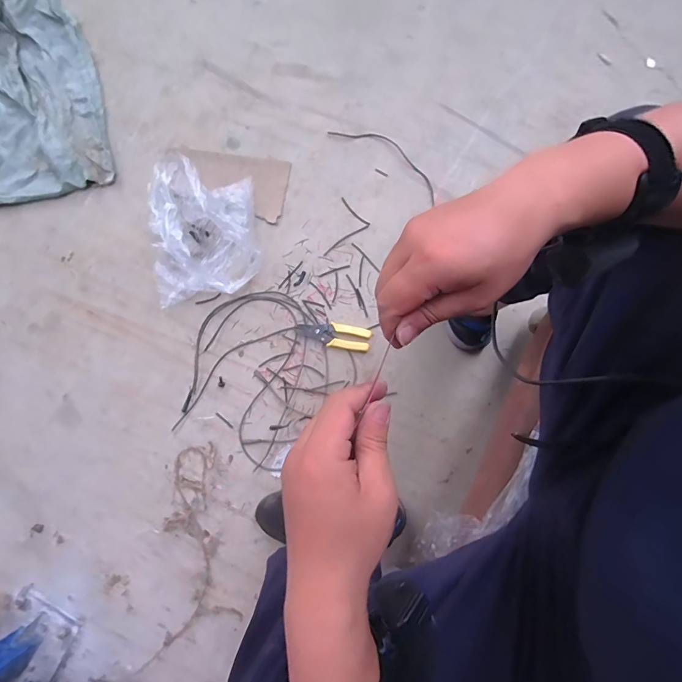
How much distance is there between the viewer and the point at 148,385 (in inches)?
31.69

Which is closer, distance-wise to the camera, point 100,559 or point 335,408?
point 335,408

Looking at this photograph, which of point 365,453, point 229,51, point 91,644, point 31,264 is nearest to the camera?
point 365,453

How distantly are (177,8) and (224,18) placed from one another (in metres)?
0.13

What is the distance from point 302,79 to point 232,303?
59.1 centimetres

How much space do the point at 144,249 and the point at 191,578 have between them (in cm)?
69.5

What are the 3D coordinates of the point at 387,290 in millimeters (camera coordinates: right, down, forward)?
(30, -33, 245)

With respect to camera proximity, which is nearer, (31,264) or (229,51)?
(31,264)

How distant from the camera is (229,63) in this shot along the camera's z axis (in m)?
0.96

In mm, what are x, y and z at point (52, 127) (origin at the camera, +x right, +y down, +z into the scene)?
(-691, -512, 900)

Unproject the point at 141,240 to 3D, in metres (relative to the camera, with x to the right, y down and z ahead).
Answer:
(-0.445, -0.225, 0.838)

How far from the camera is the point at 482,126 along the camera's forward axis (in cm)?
91.6

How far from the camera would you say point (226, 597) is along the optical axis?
0.73 meters

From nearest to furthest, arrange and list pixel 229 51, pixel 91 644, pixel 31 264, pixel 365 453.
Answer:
pixel 365 453, pixel 91 644, pixel 31 264, pixel 229 51

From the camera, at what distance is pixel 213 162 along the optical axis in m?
0.88

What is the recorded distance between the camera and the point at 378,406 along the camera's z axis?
24.5 centimetres

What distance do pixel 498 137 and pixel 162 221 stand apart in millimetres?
798

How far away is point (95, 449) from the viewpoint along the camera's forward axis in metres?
0.79

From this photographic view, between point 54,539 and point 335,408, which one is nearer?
point 335,408

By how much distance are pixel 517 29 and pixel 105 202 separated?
1109 millimetres

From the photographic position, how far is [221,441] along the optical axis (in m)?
0.78

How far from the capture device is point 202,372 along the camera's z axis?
805 mm

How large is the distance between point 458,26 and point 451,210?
1.06m
